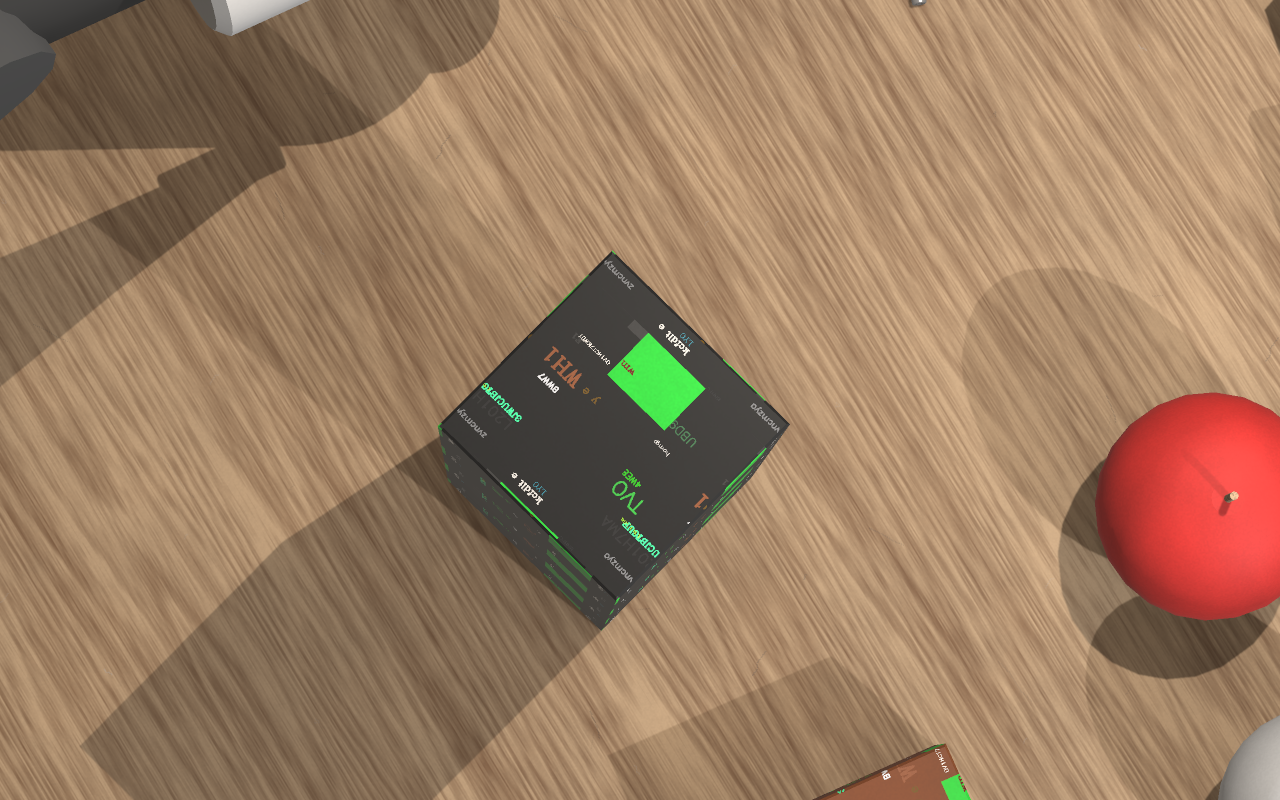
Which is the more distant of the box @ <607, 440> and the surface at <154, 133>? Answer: The surface at <154, 133>.
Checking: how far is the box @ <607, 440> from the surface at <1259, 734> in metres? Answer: 0.26 m.
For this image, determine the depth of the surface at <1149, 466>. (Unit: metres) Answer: 1.22 m.
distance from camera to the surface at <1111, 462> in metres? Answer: 1.24 m.
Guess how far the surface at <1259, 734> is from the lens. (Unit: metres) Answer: 1.23 m.
